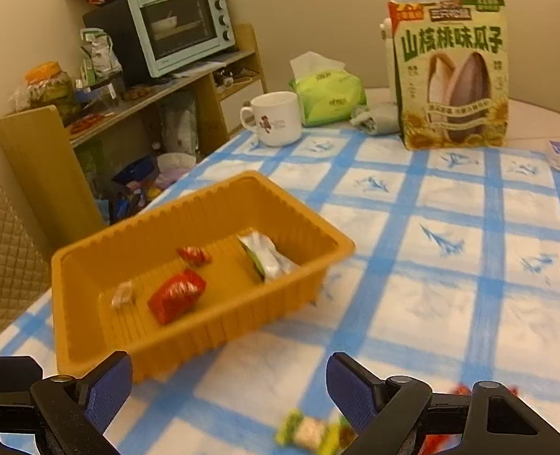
1. how far away is the surface at (302, 423) from the surface at (323, 249)
(in mm) Return JSON.
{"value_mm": 165}
2. Between the surface at (279, 8) and the surface at (62, 177), which is further from where the shot was taken? Return JSON.
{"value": "surface at (279, 8)"}
3. Range to the surface at (323, 249), in mm? Return JSON.
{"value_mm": 379}
4. From this vantage point, how far off is the surface at (350, 313), in mm? Return JSON.
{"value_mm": 368}
